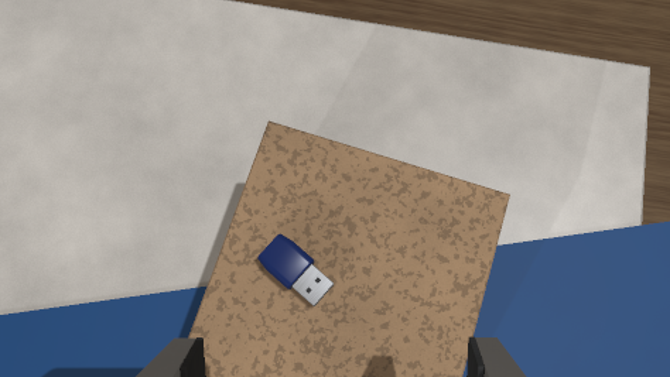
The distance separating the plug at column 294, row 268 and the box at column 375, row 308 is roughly 3.7 cm.
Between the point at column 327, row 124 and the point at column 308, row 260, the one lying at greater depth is the point at column 327, row 124.
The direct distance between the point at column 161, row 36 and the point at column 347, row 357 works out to 24.6 cm.
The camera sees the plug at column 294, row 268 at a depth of 24.9 cm.
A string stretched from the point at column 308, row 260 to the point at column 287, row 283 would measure 1.2 cm.
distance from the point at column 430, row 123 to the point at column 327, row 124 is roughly 6.3 cm
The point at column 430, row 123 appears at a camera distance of 37.9 cm.
